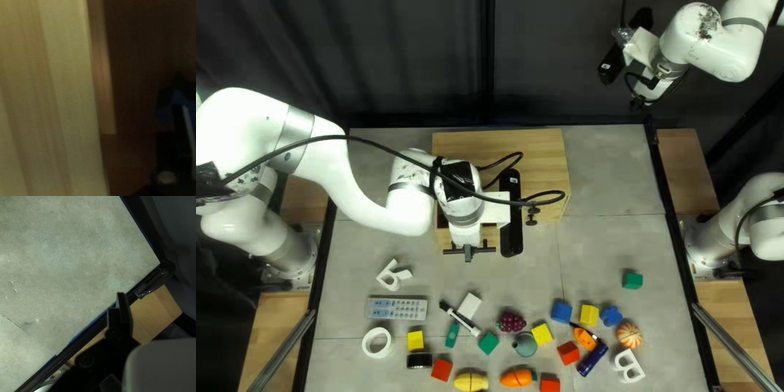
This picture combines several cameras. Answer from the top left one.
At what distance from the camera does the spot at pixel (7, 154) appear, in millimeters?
Looks like 150 mm.

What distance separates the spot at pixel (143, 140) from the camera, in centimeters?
Depth: 28.8 cm.

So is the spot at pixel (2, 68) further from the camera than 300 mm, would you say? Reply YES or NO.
NO

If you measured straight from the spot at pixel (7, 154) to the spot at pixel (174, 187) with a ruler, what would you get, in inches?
Roughly 3.1 in in a straight line.

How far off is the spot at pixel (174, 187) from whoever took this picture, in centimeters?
10.2 cm or so.

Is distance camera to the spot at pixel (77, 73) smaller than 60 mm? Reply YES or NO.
NO

